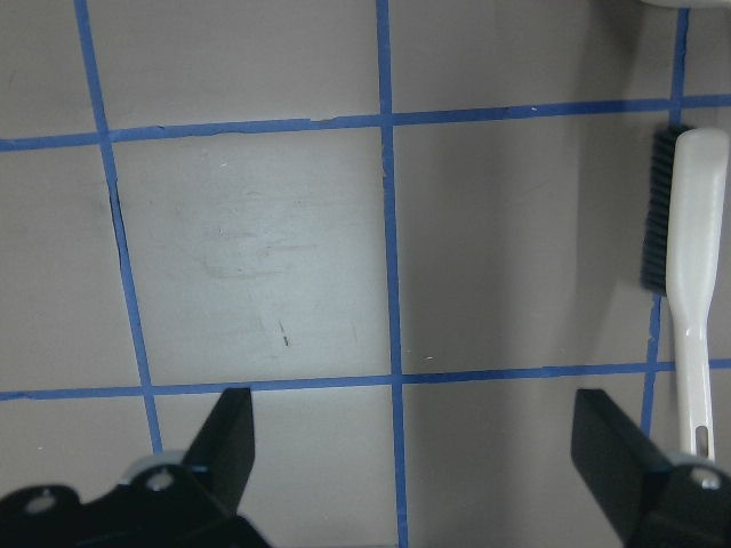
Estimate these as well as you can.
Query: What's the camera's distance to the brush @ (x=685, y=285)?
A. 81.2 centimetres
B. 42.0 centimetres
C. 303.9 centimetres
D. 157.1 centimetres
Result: B
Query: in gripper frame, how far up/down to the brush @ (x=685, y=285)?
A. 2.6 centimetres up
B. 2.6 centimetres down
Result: B
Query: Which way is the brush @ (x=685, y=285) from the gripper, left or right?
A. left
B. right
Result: B
